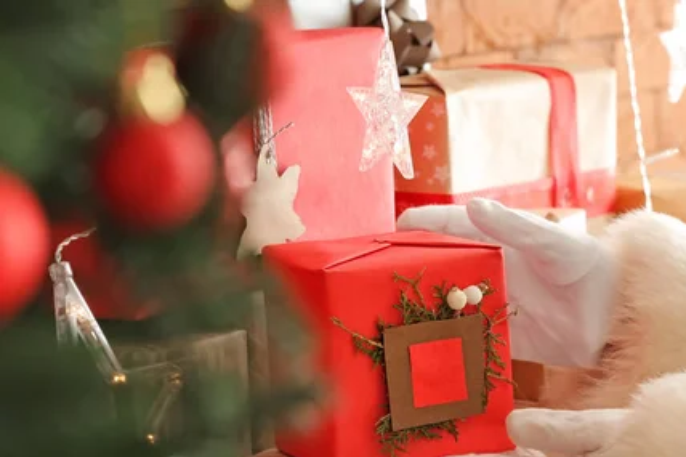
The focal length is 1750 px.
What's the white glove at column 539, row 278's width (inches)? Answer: 3.6 in wide.
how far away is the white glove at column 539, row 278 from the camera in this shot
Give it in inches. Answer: It's roughly 54.9 in from the lens.
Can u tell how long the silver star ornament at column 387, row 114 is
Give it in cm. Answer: I'd put the silver star ornament at column 387, row 114 at 11.5 cm.
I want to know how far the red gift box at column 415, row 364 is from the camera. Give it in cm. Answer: Maybe 130.5 cm.
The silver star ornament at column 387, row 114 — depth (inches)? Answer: It's 56.0 in away.
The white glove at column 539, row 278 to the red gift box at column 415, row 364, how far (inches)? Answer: About 5.8 in, straight-line.
